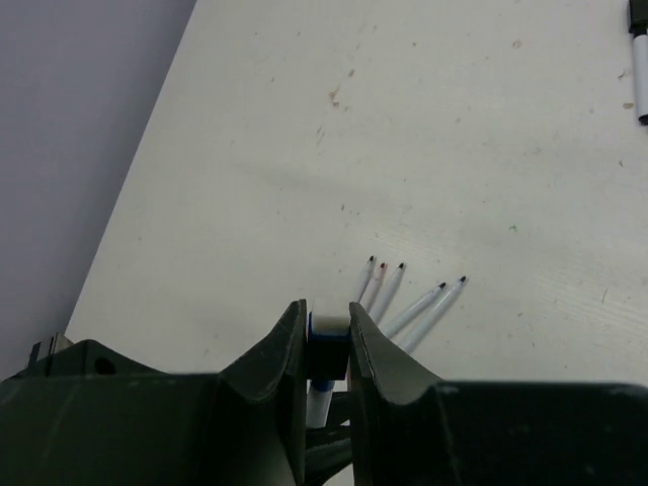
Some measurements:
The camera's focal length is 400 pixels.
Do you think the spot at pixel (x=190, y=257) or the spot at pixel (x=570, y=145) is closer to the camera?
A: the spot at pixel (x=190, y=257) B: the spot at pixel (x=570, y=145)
B
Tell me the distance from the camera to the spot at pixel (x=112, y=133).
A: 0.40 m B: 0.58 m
B
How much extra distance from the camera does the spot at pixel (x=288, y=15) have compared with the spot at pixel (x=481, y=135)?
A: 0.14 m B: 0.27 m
A
